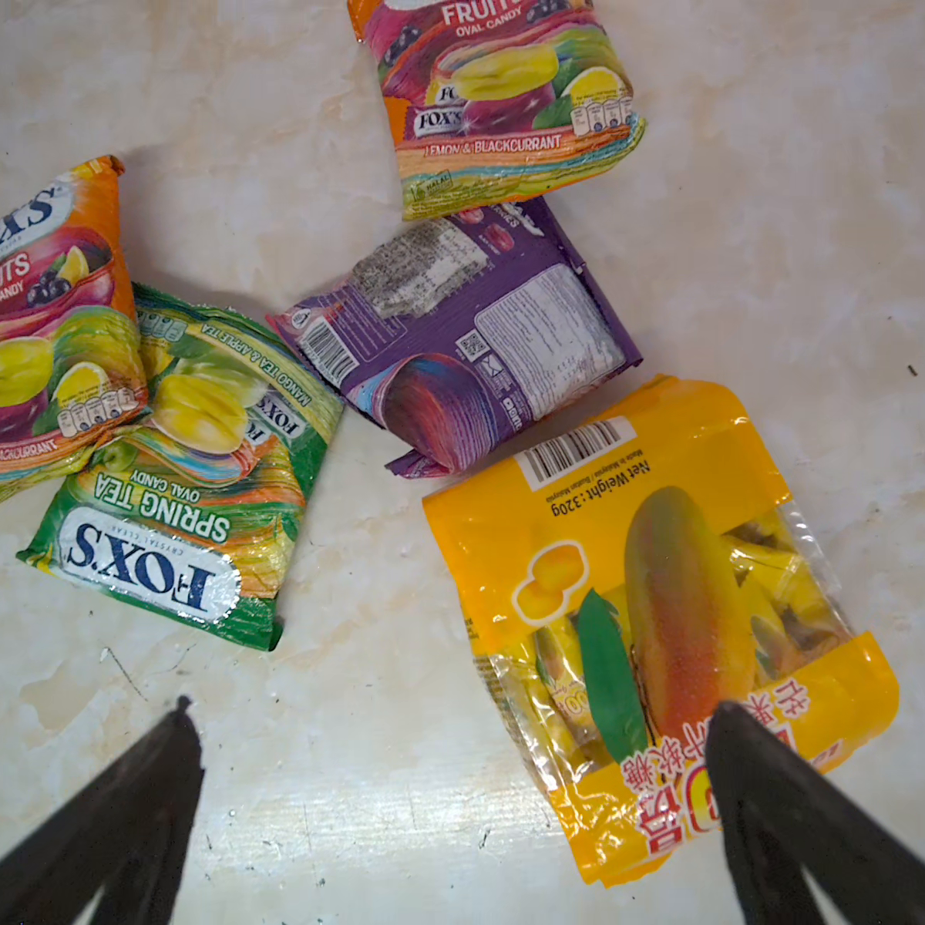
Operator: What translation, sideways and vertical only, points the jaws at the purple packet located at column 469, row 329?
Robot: right by 1.1 centimetres / up by 2.2 centimetres
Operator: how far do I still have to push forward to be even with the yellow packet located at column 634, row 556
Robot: 10.1 centimetres
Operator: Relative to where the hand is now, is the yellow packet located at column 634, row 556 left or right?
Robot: right
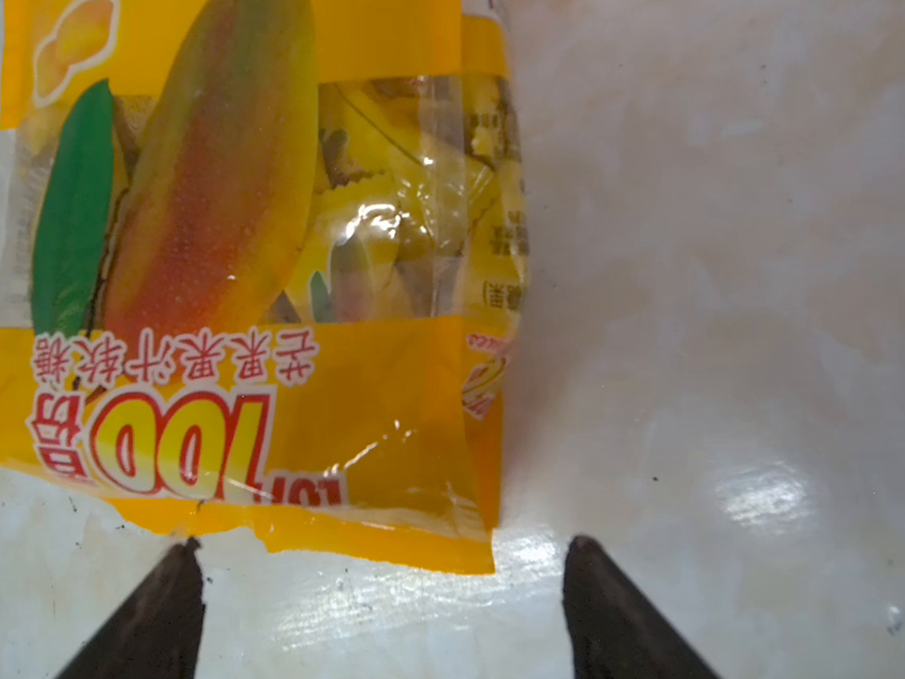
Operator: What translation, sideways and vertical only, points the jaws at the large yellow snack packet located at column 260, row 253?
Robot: left by 2.4 centimetres / up by 3.7 centimetres
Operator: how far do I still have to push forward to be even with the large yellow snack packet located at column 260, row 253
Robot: 4.4 centimetres
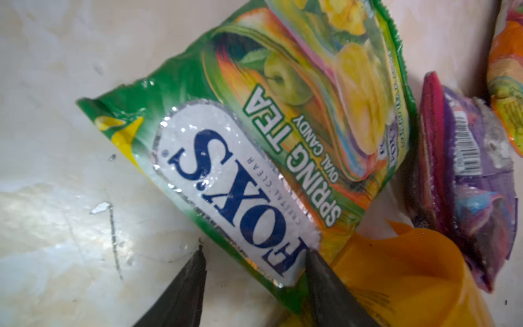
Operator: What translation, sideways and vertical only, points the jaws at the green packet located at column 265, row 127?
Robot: right by 0.6 centimetres / up by 6.4 centimetres
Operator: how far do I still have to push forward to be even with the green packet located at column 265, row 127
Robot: 0.7 centimetres
